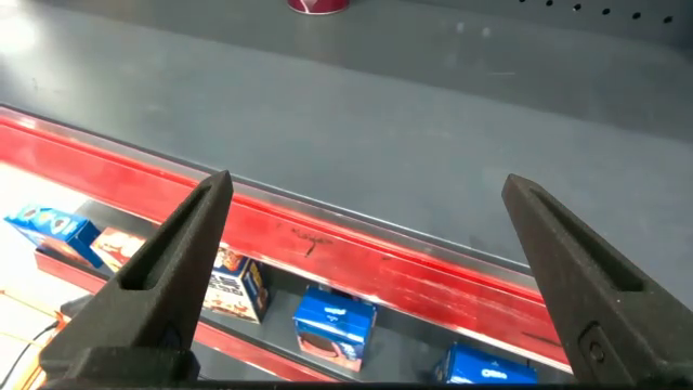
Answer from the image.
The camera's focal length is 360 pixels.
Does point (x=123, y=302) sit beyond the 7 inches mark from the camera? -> Nope
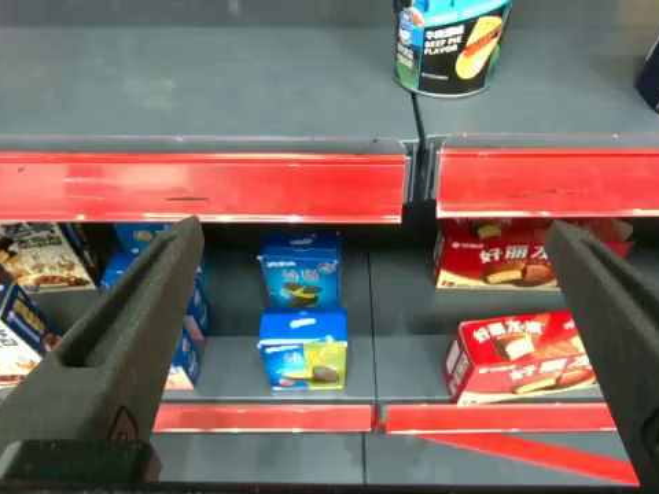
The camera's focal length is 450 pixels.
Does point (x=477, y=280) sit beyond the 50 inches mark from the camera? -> Nope
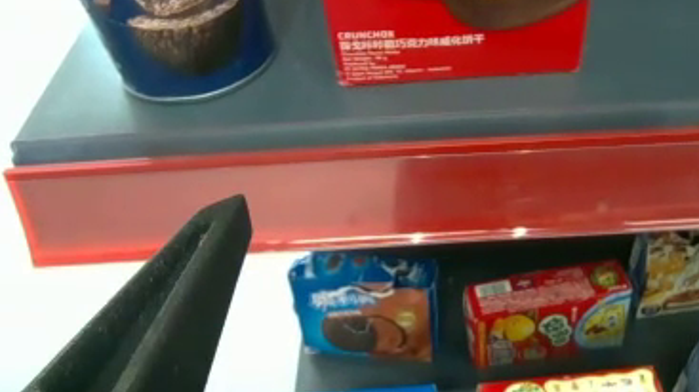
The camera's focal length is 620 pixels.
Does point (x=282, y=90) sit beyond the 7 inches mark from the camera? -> Yep
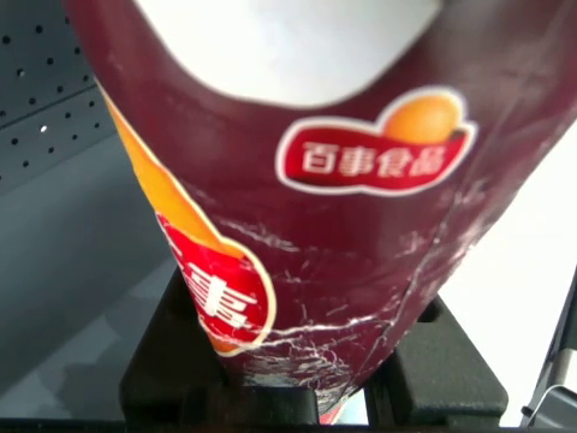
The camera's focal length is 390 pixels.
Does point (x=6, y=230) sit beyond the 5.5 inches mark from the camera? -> Yep
